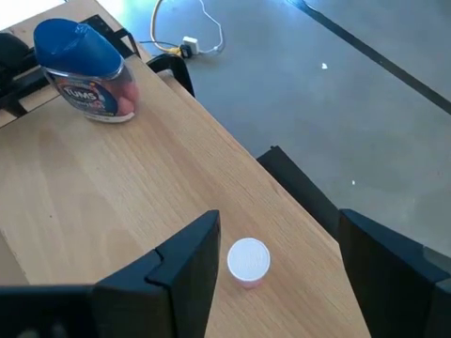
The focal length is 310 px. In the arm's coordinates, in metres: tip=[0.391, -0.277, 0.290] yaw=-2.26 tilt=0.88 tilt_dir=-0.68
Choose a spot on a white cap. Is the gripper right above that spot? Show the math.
White cap: at (249, 260)
Spot straight below the gripper: (270, 287)
Gap right in the image: about -0.014 m
Gap up in the image: about 0.006 m
Image right, in the arm's axes = (cos(yaw), sin(yaw)) = (cos(-2.26), sin(-2.26)) = (-0.636, -0.772)
Image up, in the arm's axes = (-sin(yaw), cos(yaw)) = (0.772, -0.636)
Move = gap right * image right + gap up * image up = -0.014 * (-0.636, -0.772) + 0.006 * (0.772, -0.636) = (0.014, 0.007) m
Target = tip + move = (0.391, -0.277) + (0.014, 0.007) = (0.405, -0.270) m
Distance to move = sqrt(0.014^2 + 0.007^2) = 0.016 m
Lined up (within 0.02 m)? 0.016 < 0.02, so yes
